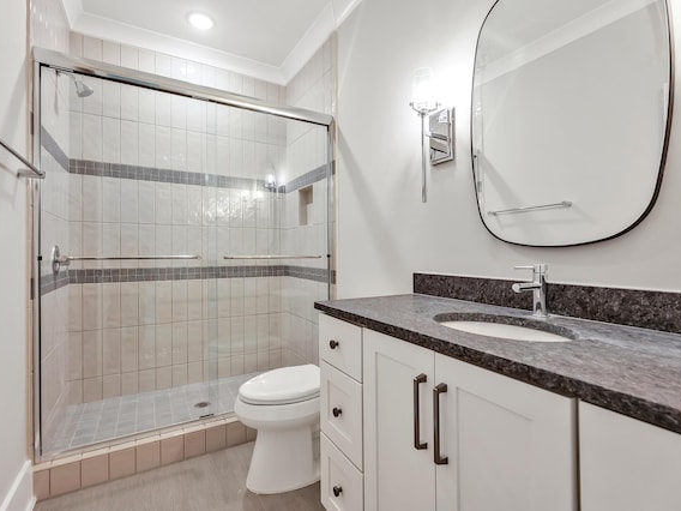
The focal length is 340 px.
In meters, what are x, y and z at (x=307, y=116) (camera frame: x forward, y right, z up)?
(2.21, -0.22, 0.90)

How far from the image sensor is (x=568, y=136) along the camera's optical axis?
1.05 m

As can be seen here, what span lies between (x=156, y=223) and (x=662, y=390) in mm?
2539

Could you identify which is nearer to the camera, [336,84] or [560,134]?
[560,134]

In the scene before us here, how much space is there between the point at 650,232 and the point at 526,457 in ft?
2.21

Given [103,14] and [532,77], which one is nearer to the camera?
[532,77]

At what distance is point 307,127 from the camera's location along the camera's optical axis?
2.42 meters

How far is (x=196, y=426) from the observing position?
1.85m

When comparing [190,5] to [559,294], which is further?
[190,5]

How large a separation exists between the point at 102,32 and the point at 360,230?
2.21 metres

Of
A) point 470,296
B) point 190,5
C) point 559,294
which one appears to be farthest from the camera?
point 190,5

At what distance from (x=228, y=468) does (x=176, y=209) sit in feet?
5.39

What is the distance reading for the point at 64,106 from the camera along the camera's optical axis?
6.43 feet

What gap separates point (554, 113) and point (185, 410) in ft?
7.60

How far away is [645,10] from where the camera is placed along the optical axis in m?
0.89

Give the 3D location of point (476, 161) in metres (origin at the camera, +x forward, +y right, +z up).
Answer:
(1.32, 0.52, 0.36)

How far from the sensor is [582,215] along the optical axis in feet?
3.34

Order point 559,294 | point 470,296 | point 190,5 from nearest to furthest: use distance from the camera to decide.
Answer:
1. point 559,294
2. point 470,296
3. point 190,5

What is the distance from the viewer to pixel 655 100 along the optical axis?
0.87 m

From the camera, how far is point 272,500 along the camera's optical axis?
1.47 m

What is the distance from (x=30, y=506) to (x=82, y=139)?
1.94m

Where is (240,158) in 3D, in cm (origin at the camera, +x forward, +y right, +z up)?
(244, -72, 69)

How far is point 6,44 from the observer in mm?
1254
